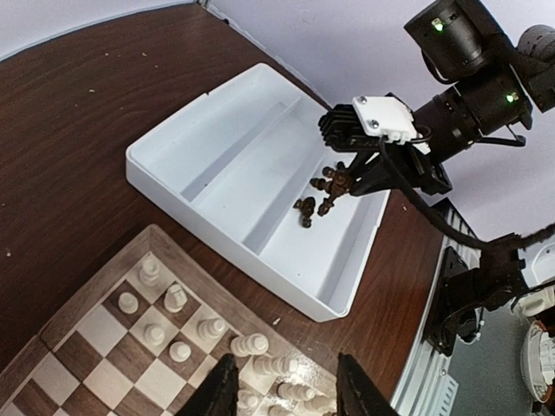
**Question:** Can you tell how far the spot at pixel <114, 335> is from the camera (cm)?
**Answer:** 18.6 cm

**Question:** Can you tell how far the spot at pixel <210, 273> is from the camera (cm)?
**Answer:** 27.3 cm

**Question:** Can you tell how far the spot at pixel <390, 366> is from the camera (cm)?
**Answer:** 31.6 cm

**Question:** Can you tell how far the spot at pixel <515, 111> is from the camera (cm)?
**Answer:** 18.5 cm

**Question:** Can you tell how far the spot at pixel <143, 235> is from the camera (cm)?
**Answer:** 23.5 cm

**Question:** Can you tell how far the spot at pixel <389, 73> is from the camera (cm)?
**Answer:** 46.7 cm

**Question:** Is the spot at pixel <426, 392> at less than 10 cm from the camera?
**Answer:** nope

